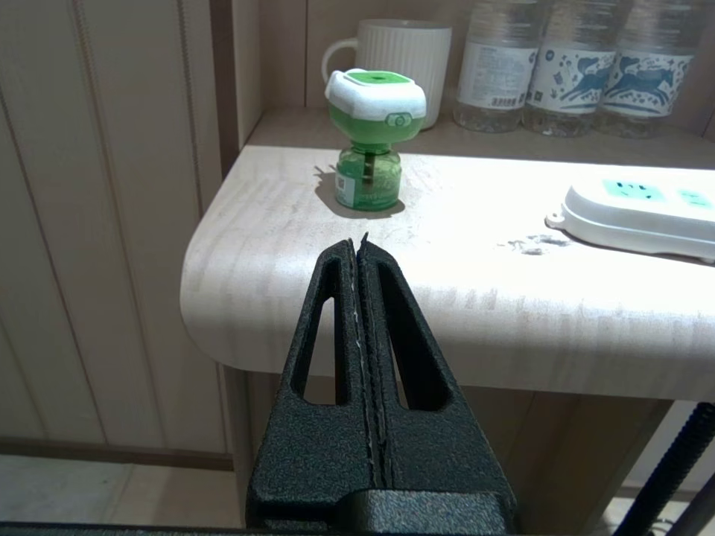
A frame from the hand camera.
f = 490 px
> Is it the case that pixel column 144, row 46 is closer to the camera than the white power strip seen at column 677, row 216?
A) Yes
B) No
B) No
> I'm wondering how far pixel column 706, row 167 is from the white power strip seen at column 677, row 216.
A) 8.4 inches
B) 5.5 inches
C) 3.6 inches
A) 8.4 inches
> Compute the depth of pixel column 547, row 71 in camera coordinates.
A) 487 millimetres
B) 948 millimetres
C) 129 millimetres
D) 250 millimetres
A) 487 millimetres
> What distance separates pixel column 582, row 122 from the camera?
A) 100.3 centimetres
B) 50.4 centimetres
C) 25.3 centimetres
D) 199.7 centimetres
B) 50.4 centimetres
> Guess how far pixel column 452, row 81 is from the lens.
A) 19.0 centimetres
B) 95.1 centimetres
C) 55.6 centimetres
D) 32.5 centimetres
C) 55.6 centimetres
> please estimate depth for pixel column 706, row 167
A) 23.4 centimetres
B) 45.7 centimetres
B) 45.7 centimetres
